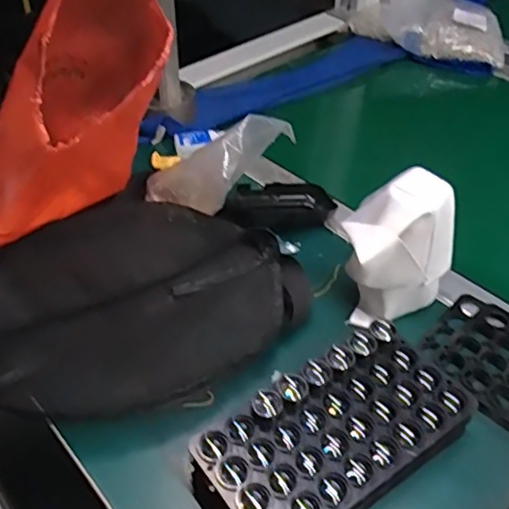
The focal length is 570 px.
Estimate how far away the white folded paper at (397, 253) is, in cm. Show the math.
Edges: (399, 173), (399, 317)
Real size ~ 12.6 cm
Apparent size = 317 - 173 = 144 px
Distance = focal length * real size / apparent size = 570 * 12.6 / 144 = 49.9 cm
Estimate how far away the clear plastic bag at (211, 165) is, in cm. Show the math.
Edges: (157, 202), (287, 122)
Real size ~ 15.6 cm
Apparent size = sqrt((287 - 157)**2 + (202 - 122)**2) = 153 px
Distance = focal length * real size / apparent size = 570 * 15.6 / 153 = 58.1 cm
